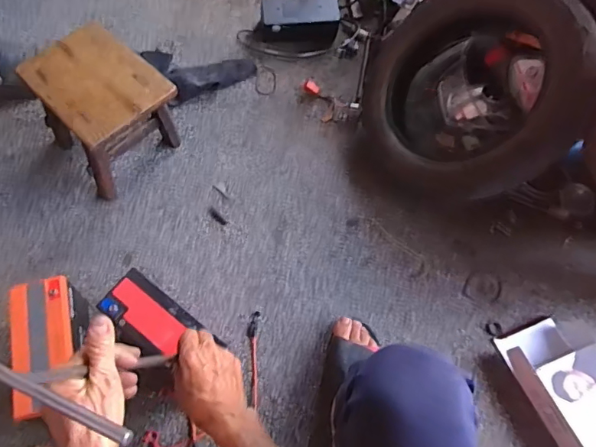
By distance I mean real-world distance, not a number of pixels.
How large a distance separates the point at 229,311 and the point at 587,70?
0.654 meters

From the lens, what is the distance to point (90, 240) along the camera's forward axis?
33.57 inches

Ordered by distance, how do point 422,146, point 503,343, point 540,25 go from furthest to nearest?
point 422,146 → point 503,343 → point 540,25

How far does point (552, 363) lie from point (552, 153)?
1.053 ft

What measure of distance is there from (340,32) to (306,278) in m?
0.582

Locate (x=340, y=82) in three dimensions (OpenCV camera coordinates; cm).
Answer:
(8.5, -30.7, 106.5)

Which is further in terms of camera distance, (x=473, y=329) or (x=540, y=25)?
(x=473, y=329)

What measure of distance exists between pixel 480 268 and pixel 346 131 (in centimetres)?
36.2

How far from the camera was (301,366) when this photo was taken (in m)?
0.809

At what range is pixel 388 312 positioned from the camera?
863 mm

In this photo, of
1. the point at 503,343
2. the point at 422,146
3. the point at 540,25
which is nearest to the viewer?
the point at 540,25

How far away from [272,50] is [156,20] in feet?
0.941

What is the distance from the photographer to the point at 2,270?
0.820 metres

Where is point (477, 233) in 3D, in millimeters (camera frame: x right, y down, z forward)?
(322, 18, 942)

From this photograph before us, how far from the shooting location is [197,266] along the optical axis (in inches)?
33.74

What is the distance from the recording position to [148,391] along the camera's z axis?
2.519 ft

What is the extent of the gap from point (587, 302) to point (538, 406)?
223 mm

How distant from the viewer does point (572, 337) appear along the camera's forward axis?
848 millimetres

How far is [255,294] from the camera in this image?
84.8 centimetres

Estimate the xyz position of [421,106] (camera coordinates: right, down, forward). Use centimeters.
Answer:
(24.0, -23.4, 99.9)

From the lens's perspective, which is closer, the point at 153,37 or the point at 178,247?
the point at 178,247

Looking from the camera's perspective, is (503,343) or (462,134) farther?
(462,134)

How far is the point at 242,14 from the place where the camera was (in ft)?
3.657
